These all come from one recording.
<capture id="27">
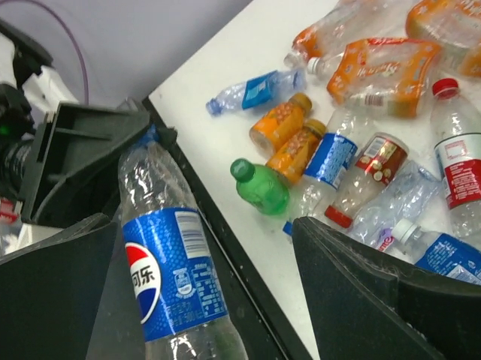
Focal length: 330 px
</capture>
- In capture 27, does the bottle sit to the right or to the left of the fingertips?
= right
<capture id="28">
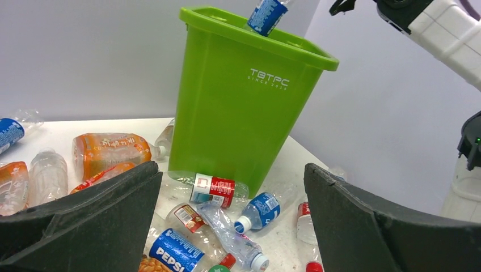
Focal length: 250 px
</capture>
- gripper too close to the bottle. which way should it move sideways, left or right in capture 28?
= right
